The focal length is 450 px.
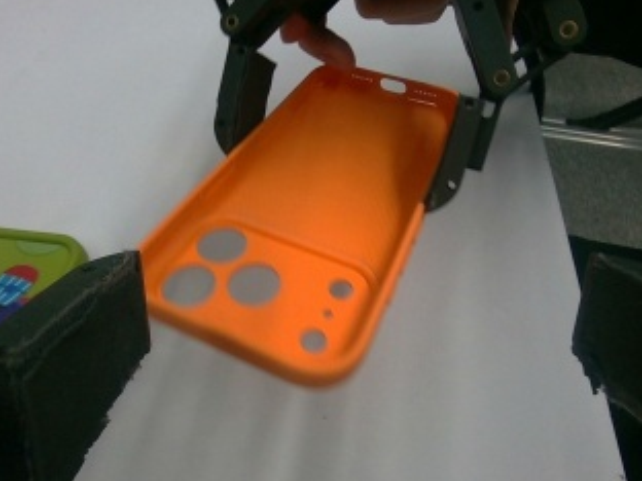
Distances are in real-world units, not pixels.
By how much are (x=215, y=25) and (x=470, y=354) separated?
13.38 inches

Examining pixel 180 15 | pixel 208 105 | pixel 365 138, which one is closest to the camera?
pixel 365 138

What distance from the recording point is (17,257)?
0.230 meters

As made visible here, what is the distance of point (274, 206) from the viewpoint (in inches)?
6.61

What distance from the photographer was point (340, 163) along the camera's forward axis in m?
0.187

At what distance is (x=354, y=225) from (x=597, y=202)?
3.894ft

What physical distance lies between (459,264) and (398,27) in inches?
9.92

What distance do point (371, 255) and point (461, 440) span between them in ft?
0.346

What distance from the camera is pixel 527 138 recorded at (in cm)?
32.1

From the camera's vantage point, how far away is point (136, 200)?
27.1 centimetres

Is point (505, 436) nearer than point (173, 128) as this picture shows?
Yes

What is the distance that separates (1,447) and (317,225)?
0.390ft

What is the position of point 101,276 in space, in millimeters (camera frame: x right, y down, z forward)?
(-36, 6, 73)

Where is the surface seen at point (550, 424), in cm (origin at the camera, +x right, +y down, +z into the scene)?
(10.6, 8.5, 20.5)

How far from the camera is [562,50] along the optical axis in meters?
0.144

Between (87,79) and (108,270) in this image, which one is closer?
(108,270)

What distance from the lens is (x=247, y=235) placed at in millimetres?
158

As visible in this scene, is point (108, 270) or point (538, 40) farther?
point (538, 40)

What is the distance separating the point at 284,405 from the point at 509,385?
0.108 metres

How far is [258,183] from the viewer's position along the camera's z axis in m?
0.174

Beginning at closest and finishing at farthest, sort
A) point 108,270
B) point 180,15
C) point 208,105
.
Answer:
point 108,270, point 208,105, point 180,15

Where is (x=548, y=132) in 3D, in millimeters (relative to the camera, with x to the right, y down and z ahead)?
(654, -311, 1279)

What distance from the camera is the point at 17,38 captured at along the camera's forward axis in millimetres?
366
